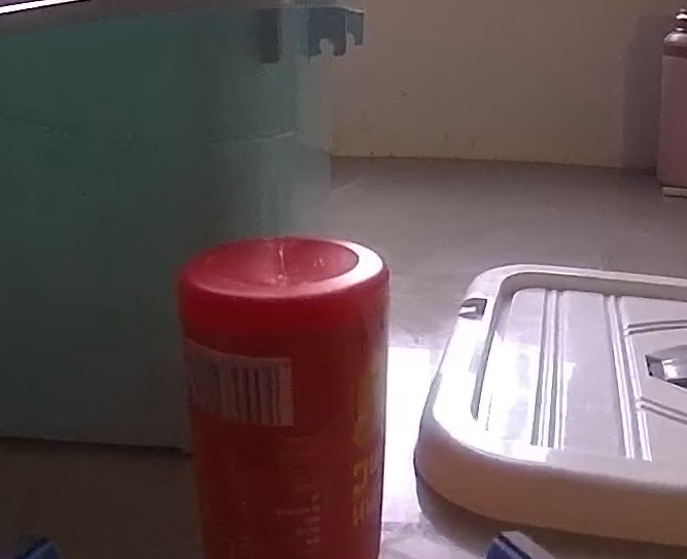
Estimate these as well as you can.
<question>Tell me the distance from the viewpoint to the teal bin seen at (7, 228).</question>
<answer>~24.8 centimetres</answer>
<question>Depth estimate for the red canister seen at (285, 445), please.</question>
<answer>~16.0 centimetres</answer>
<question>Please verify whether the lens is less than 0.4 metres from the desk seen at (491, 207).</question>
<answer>nope</answer>
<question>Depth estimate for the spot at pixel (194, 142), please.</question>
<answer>~23.2 centimetres</answer>
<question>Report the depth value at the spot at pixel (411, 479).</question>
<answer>~27.0 centimetres</answer>
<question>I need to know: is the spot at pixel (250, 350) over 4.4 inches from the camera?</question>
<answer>yep</answer>
